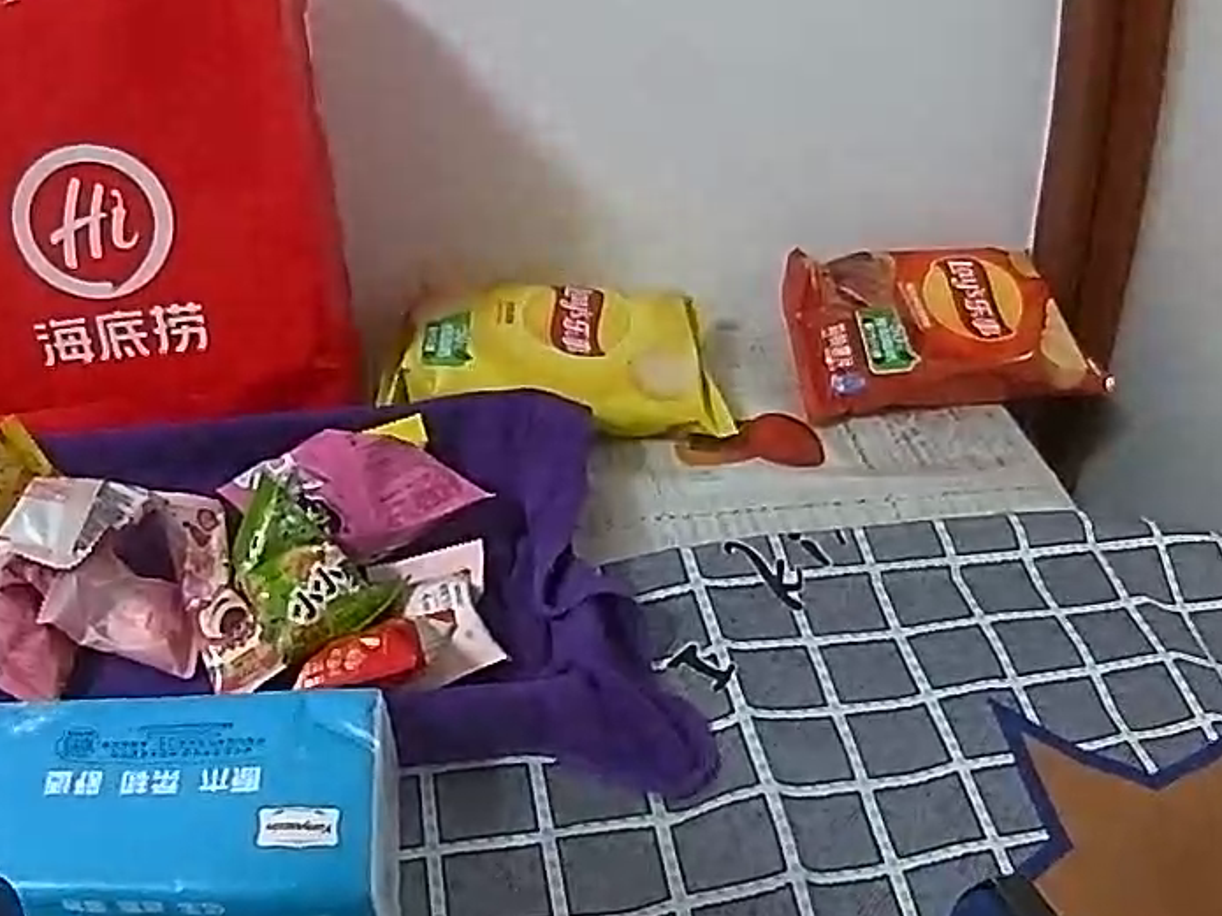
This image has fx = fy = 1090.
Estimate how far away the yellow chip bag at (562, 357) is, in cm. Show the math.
Actual size ≈ 16.5 cm
Opposite edges: (406, 348), (704, 367)
Size in the image = √((704 - 406)² + (367 - 348)²) = 299 px
Depth = focal length · actual size / size in the image = 1090 · 16.5 / 299 = 60.2 cm
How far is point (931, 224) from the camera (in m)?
0.646
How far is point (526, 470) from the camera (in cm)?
52.7
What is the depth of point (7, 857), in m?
0.332
